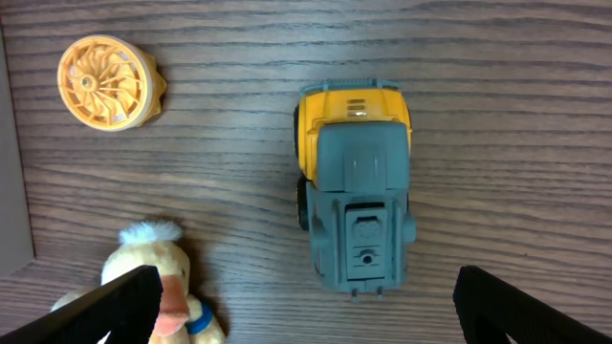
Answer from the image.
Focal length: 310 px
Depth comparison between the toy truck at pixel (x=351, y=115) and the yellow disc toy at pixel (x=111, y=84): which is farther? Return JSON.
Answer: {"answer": "yellow disc toy"}
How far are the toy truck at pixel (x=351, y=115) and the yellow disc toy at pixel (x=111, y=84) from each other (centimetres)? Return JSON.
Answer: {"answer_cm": 13.3}
